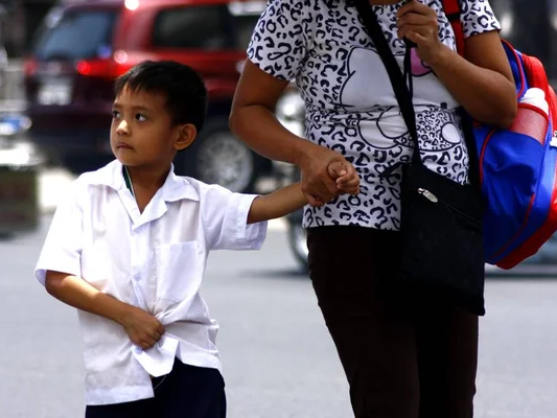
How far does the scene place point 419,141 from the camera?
6.11 metres

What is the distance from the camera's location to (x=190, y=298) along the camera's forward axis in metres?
6.34

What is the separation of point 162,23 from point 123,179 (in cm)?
2268

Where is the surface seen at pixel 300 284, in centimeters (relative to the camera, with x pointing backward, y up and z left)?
(-1819, -46, -13)

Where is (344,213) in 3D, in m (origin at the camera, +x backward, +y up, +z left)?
(-6.15, -0.01, -0.13)

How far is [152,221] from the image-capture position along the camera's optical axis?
6406 mm

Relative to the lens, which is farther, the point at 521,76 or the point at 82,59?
the point at 82,59

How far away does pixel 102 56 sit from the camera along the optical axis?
28.4 meters

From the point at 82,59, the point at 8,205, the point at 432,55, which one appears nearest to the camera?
the point at 432,55

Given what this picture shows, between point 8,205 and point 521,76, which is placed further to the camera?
point 8,205

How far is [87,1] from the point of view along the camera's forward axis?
2933 cm

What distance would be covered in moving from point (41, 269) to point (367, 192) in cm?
76

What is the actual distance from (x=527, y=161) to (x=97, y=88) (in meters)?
22.2

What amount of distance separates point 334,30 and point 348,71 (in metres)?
0.10

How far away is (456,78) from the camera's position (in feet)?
19.9

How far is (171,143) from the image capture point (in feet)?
21.6

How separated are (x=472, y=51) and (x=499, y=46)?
0.06 m

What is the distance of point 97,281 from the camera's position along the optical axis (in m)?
6.34

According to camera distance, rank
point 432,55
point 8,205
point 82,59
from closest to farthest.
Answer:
point 432,55
point 8,205
point 82,59

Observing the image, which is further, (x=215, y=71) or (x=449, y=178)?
(x=215, y=71)

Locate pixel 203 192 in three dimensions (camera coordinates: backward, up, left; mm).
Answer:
(-6570, 35, 164)

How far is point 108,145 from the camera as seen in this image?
28701 millimetres

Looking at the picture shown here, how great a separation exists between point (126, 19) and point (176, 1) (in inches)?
27.3
